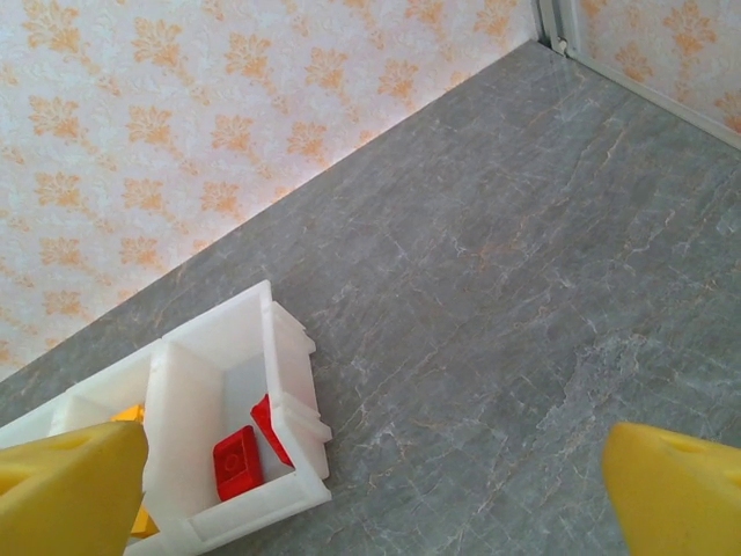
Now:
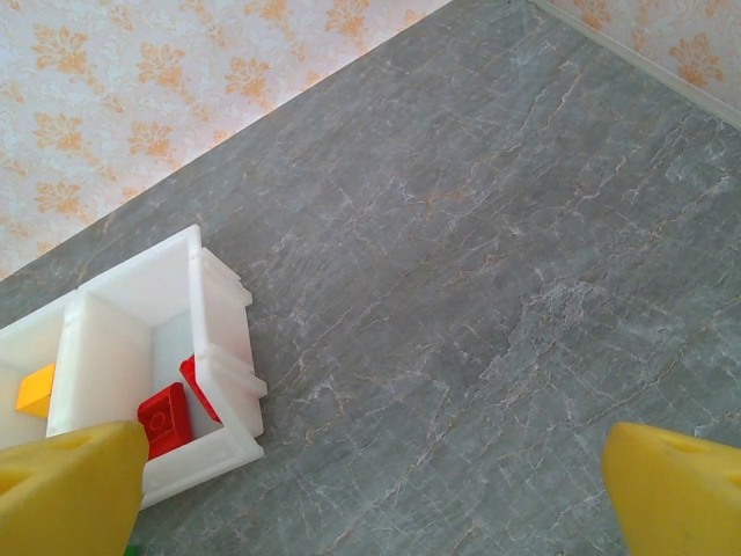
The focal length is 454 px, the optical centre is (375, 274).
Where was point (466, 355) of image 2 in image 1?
[522, 405]
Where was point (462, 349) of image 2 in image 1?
[518, 399]
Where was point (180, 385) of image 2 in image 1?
[250, 428]
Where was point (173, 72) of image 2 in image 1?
[241, 138]
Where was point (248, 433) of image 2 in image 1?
[317, 477]
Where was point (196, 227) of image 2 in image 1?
[267, 282]
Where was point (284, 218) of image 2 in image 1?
[343, 269]
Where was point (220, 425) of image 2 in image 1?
[292, 469]
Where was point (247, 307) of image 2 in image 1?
[310, 355]
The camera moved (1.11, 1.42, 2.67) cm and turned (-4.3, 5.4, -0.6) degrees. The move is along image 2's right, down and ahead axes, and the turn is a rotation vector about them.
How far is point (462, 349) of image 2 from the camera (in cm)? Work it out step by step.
Same point in image 1: (518, 399)
Lens distortion: small
With the camera's turn undone = (518, 399) rotated by (4.3, -5.4, 0.6) degrees = (469, 362)
Parallax in y = 362 − 349 = 13 px
Pixels from centre = 362 − 274 = 88 px
Depth = (focal length × move down − pixels from centre × move ahead) ÷ parallax = (454 × 1.42 − 88 × 2.67) ÷ 13 = (644.68 − 234.96) ÷ 13 = 409.72 ÷ 13 = 31.5 cm
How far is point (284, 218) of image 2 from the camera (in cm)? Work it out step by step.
Same point in image 1: (343, 269)
Lens distortion: small
With the camera's turn undone = (343, 269) rotated by (4.3, -5.4, 0.6) degrees = (300, 234)
Parallax in x = 300 − 284 = 16 px
Pixels from centre = 300 − 375 = -75 px
Depth = (focal length × move right − pixels from centre × move ahead) ÷ parallax = (454 × 1.11 − (-75) × 2.67) ÷ 16 = (503.94 − (-200.25)) ÷ 16 = 704.19 ÷ 16 = 44.0 cm
